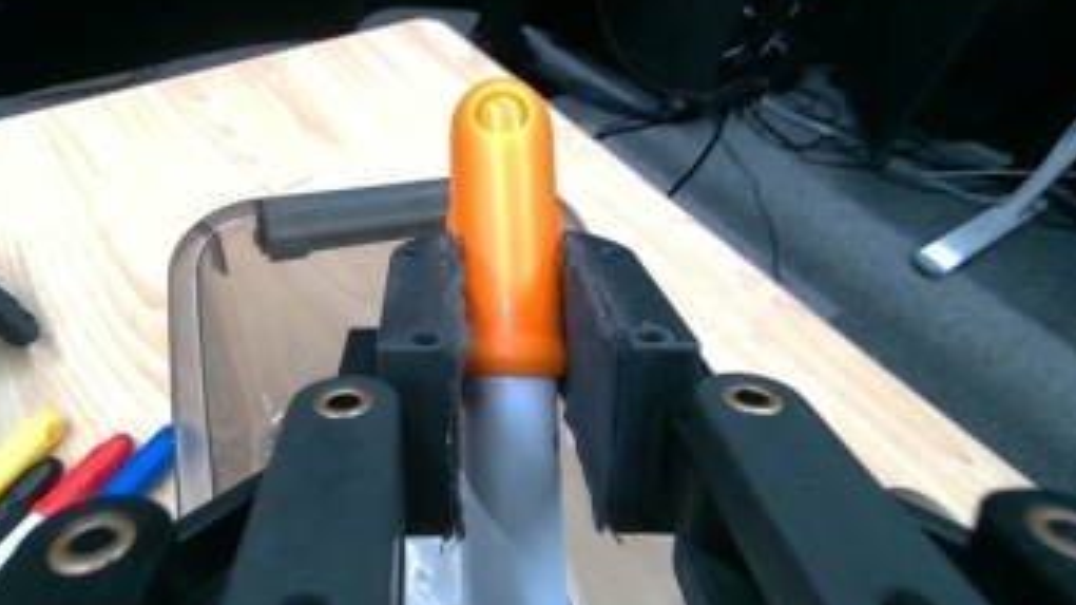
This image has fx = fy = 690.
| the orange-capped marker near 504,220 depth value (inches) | 4.3 |
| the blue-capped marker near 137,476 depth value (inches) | 12.0 |
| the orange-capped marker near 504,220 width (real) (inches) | 0.7 |
